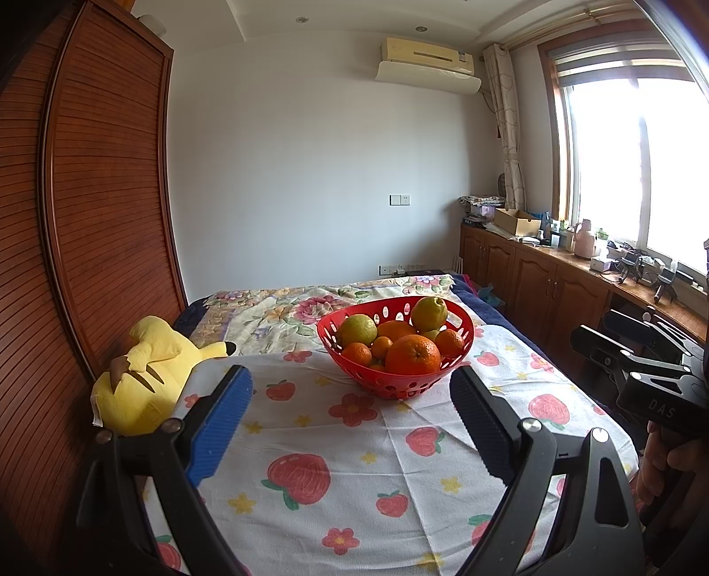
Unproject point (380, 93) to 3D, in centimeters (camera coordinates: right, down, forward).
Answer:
(22.3, -159.9, 173.9)

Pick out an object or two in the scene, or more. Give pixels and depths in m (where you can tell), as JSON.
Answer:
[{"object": "yellow pear-like fruit", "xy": [429, 311], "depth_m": 0.432}, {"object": "strawberry-print cloth", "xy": [346, 465], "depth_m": 0.282}, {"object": "yellow plush toy", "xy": [151, 377], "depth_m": 0.504}, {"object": "red perforated basket", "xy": [390, 386], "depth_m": 0.333}, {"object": "green-yellow citrus", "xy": [358, 329], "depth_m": 0.422}, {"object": "wooden wardrobe", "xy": [89, 244]}]

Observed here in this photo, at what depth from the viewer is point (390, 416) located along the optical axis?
1.174 ft

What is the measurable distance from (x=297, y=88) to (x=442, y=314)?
2108mm

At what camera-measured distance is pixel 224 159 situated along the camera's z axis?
5.834ft

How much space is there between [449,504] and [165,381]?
0.66 metres

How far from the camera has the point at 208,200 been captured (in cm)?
188.0

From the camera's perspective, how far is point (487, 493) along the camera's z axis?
220mm

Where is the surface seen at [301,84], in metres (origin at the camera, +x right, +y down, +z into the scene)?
(-0.397, -1.624, 1.630)

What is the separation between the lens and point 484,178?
2.12 m

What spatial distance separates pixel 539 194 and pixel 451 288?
1.17m

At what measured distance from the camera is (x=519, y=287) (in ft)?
5.23

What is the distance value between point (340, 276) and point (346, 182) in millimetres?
787

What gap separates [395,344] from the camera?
0.36 meters

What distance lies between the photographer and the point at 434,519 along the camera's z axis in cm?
20.3

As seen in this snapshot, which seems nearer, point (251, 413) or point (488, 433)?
point (488, 433)

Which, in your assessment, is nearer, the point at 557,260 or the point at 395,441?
the point at 395,441

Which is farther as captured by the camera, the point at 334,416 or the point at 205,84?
the point at 205,84
